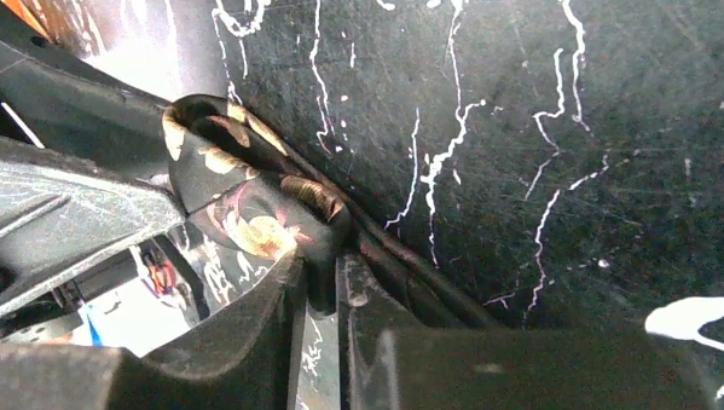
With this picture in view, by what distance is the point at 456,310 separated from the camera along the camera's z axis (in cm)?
12.9

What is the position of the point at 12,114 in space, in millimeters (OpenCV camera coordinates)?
(-141, -37, 205)

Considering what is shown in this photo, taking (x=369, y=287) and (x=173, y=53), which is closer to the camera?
(x=369, y=287)

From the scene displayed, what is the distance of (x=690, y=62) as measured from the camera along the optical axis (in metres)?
0.069

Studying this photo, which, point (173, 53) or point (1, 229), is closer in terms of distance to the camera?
point (1, 229)

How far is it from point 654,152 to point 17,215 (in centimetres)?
17.2

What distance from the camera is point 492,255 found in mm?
115

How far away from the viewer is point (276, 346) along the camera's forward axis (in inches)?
3.78

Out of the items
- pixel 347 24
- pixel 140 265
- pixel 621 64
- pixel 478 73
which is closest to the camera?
pixel 621 64

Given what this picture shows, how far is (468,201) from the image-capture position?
0.370 feet

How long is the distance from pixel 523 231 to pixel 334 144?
0.060 metres

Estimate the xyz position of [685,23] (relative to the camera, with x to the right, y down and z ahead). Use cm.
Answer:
(4.1, -2.3, 6.7)

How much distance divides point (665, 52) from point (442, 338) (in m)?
0.058

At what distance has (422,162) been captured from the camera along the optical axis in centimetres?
11.9

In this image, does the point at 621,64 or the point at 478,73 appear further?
the point at 478,73

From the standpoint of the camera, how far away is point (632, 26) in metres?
0.072

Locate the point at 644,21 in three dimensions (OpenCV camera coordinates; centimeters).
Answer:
(3.8, -2.5, 7.0)

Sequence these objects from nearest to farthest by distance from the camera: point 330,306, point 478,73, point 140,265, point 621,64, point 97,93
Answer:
point 621,64 → point 478,73 → point 330,306 → point 97,93 → point 140,265

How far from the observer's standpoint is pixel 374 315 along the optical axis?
93mm

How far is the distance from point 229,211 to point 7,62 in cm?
11.4

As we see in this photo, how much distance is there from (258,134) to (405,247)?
62mm

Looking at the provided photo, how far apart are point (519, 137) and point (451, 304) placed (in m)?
0.050

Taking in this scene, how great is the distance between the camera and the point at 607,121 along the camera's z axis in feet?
0.265
